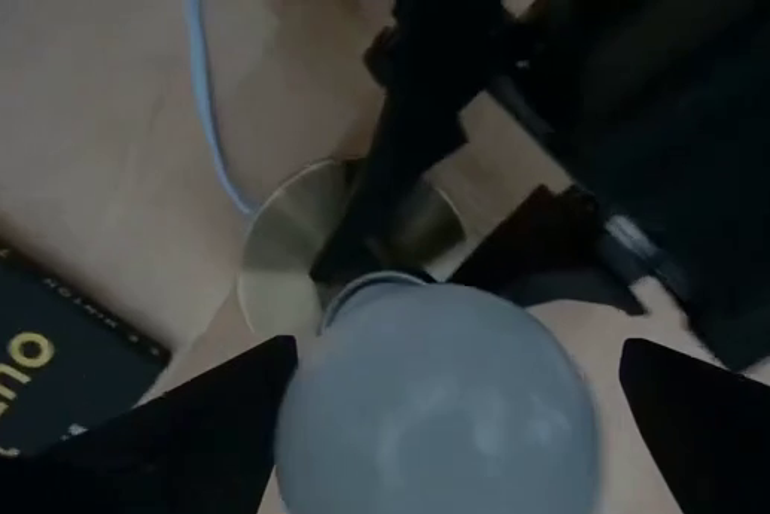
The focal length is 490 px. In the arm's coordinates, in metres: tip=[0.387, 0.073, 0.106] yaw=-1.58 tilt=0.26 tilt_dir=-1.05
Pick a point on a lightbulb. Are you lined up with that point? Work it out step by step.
Lightbulb: pixel (435, 403)
Where the gripper would land: (454, 354)
Gap right in the picture ≈ -0.014 m
Gap up in the picture ≈ 0.007 m (as if seen from straight overhead; perspective puts the point's pixel below the landing spot)
Picture right, in the arm's axes = (cos(yaw), sin(yaw)) = (cos(-1.58), sin(-1.58)) = (-0.009, -1.000)
Picture up, in the arm's axes = (-sin(yaw), cos(yaw)) = (1.000, -0.009)
Move = gap right × picture right + gap up × picture up = -0.014 × (-0.009, -1.000) + 0.007 × (1.000, -0.009) = (0.007, 0.014) m
Goal = tip + move = (0.387, 0.073) + (0.007, 0.014) = (0.394, 0.087) m
Length of the move = √(0.007² + 0.014²) = 0.016 m
Lined up (within 0.02 m)? 0.016 < 0.02, so yes
